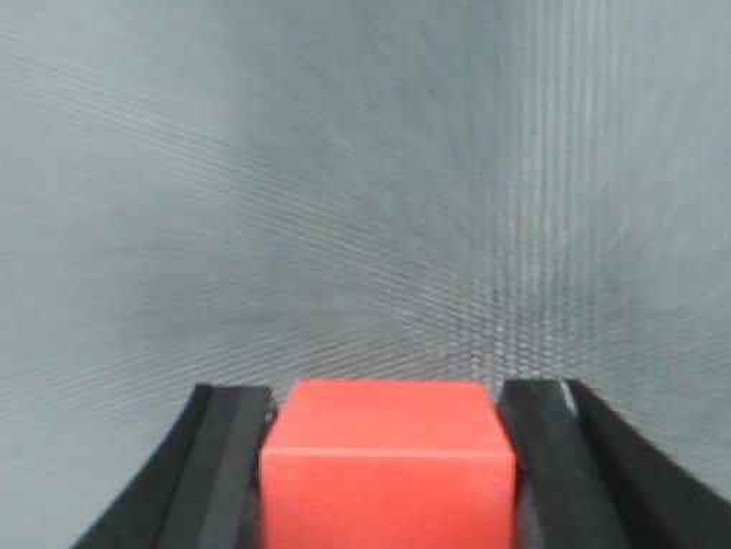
Q1. Report the depth value at the point at (237, 533). In inches, please. No need to be exact.
A1. 3

Q2. Guess how far the point at (336, 216) is from the lens. In inches, please. No need to be exact.
A2. 6

Q3. how far away is the point at (435, 398) from the camera in this shot
In inches, please. No need to be exact.
A3. 4

Q4. How far off is the point at (313, 111) from whoever took this picture, in inches? No need to be exact.
A4. 6

Q5. Depth reading at the point at (371, 9), in inches? No need to be exact.
A5. 6

Q6. What's the camera depth reading for the point at (545, 43), in inches? No need to be exact.
A6. 6

